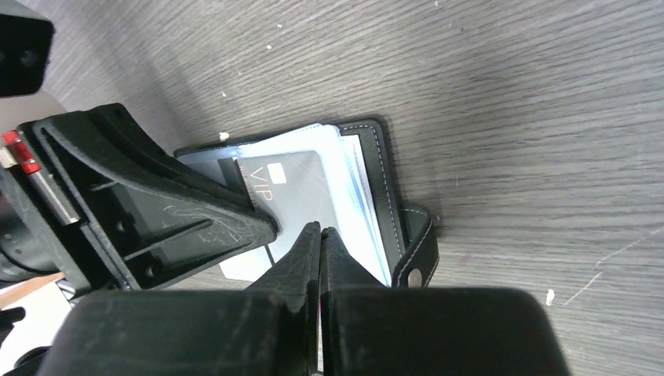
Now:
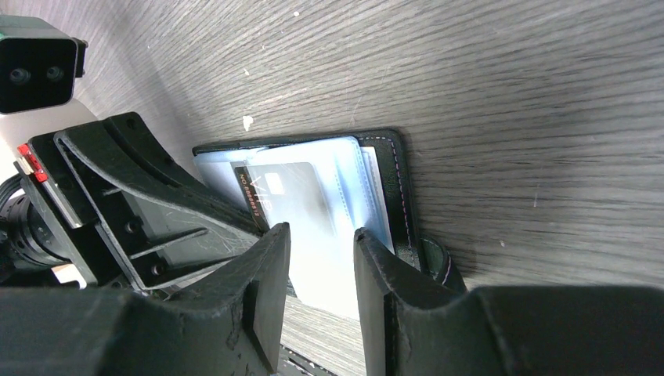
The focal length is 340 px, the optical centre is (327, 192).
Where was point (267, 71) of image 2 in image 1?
[243, 93]
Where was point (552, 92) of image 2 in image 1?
[459, 102]
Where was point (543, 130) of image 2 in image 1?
[456, 129]
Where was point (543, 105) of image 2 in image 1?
[454, 111]
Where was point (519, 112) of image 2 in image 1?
[439, 117]
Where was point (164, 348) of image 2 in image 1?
on the gripper
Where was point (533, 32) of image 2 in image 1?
[443, 62]
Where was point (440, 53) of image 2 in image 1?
[382, 77]
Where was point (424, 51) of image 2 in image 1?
[370, 75]
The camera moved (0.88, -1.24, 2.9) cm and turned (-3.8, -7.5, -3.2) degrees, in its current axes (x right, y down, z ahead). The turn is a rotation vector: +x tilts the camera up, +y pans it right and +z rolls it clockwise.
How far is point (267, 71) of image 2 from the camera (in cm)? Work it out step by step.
Same point in image 1: (243, 93)
Lens distortion: small
Without the rotation = (243, 93) rotated by (3.8, 7.5, 3.2) degrees = (294, 67)
Shift in x = 294 - 267 = 27 px
Pixels from centre = 294 - 327 = -33 px
Depth = (focal length * move right - pixels from centre * move ahead) / shift = (340 * 0.88 - (-33) * 2.9) / 27 = (299.2 - (-95.7)) / 27 = 394.9 / 27 = 14.6 cm
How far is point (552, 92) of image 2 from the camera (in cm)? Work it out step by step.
Same point in image 1: (459, 102)
Lens distortion: small
Without the rotation = (459, 102) rotated by (3.8, 7.5, 3.2) degrees = (523, 80)
Shift in x = 523 - 552 = -29 px
Pixels from centre = 523 - 327 = 196 px
Depth = (focal length * move right - pixels from centre * move ahead) / shift = (340 * 0.88 - 196 * 2.9) / (-29) = (299.2 - 568.4) / (-29) = -269.2 / (-29) = 9.3 cm
